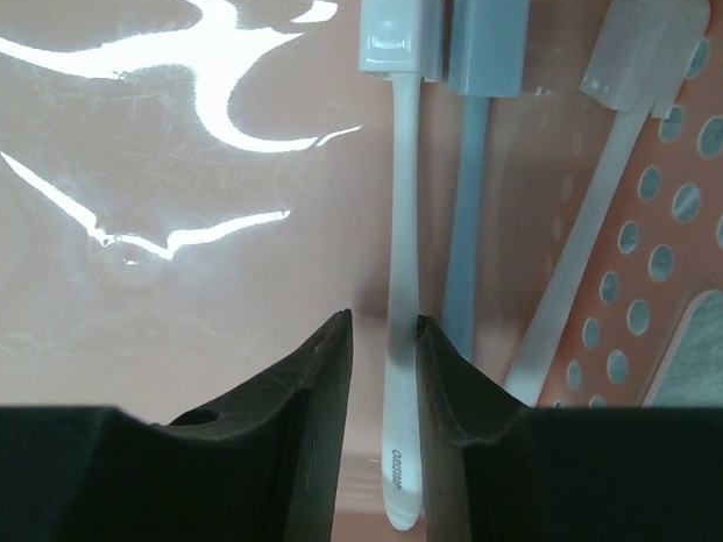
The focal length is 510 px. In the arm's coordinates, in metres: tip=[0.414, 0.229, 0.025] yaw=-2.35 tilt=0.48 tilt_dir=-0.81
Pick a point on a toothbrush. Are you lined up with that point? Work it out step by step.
Toothbrush: at (654, 27)
Where the gripper would land: (382, 321)
Offset right in the image ≈ 0.061 m
Offset up in the image ≈ 0.080 m
Image right, in the arm's axes = (cos(yaw), sin(yaw)) = (cos(-2.35), sin(-2.35)) = (-0.703, -0.711)
Image up, in the arm's axes = (-sin(yaw), cos(yaw)) = (0.711, -0.703)
Move = offset right × image right + offset up × image up = 0.061 × (-0.703, -0.711) + 0.080 × (0.711, -0.703) = (0.014, -0.100) m
Target = tip + move = (0.414, 0.229) + (0.014, -0.100) = (0.428, 0.129) m
Length of the move = √(0.014² + (-0.100)²) = 0.101 m
Lined up (within 0.02 m)? 0.101 ≥ 0.02, so no
